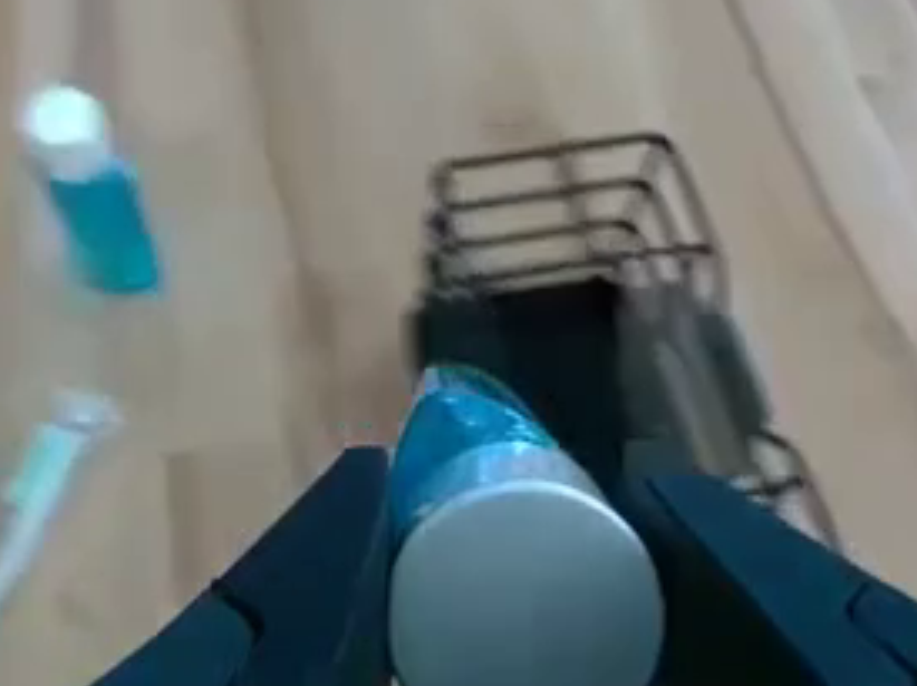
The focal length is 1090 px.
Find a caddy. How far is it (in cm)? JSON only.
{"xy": [610, 329], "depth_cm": 38.2}
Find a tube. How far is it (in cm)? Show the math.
Pixel: (500, 563)
Opposite edges: (394, 564), (652, 558)
Size in the image = sqrt((652 - 394)**2 + (564 - 558)**2) = 258 px
Real size ~ 2.0 cm
Depth = focal length * real size / size in the image = 1090 * 2.0 / 258 = 8.4 cm
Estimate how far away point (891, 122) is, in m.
0.462
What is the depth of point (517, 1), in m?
0.483
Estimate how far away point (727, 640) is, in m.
0.075
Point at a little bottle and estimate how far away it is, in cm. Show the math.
Pixel: (88, 192)
Opposite edges: (55, 206), (136, 176)
Size in the image = sqrt((136 - 55)**2 + (206 - 176)**2) = 86 px
Real size ~ 2.8 cm
Depth = focal length * real size / size in the image = 1090 * 2.8 / 86 = 35.5 cm
